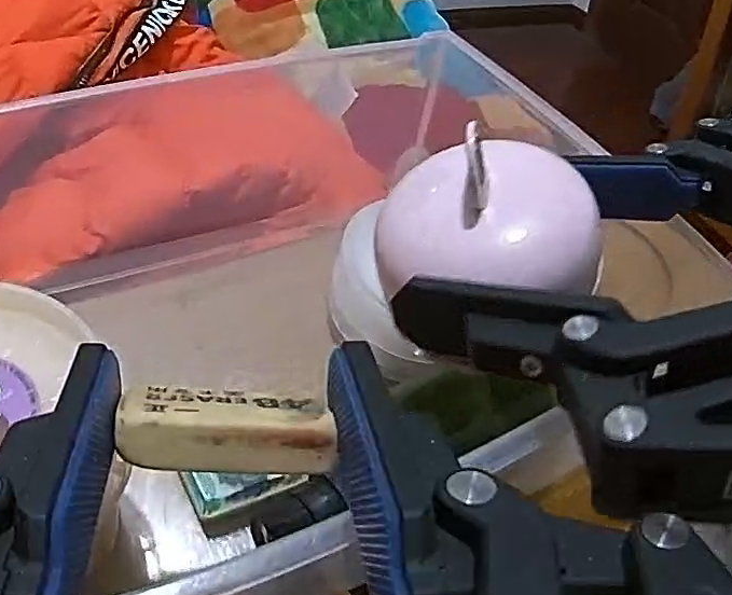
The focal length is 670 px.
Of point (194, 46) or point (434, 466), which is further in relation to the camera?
point (194, 46)

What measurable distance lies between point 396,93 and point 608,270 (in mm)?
132

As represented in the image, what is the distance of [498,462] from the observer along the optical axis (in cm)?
12.9

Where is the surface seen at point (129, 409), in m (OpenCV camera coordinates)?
(-0.040, 0.020, 0.109)

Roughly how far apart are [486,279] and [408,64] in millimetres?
134

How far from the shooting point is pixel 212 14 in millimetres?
762

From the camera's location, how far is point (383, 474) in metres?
0.089

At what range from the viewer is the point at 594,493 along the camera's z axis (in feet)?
0.335

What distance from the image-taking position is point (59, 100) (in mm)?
182

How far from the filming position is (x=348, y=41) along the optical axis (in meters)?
0.699

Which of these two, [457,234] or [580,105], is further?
[580,105]

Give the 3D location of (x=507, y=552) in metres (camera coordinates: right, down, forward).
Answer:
(0.018, 0.031, 0.075)

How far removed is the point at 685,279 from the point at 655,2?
218.3 centimetres

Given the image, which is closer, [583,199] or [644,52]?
[583,199]

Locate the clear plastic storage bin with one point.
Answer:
[57, 166]

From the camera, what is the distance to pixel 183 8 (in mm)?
400

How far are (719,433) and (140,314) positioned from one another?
0.191 meters

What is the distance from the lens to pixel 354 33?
2.298 ft

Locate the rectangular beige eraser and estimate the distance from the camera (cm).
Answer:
[229,428], 11.1 cm
